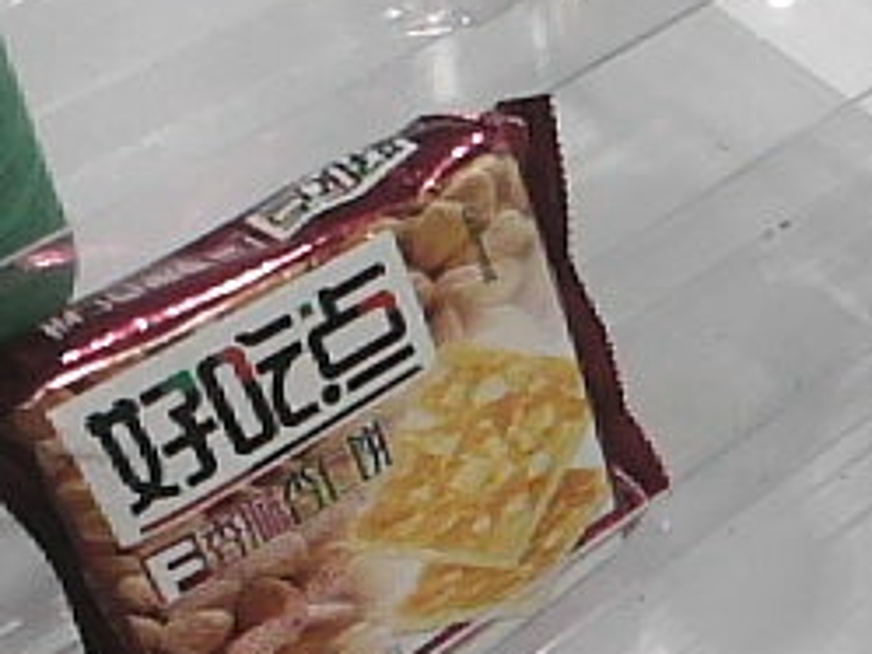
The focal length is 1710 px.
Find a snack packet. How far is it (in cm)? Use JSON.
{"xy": [316, 445], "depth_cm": 37.0}
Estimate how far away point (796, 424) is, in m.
0.490
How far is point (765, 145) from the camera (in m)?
0.561
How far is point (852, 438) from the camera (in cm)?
48.7
